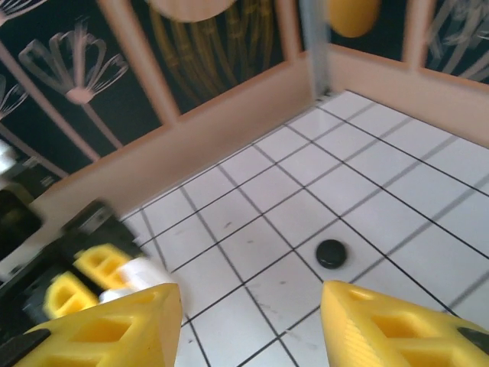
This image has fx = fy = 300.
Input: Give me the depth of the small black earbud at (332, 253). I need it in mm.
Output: Approx. 461 mm.
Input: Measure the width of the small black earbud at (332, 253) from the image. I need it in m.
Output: Approx. 0.048 m.
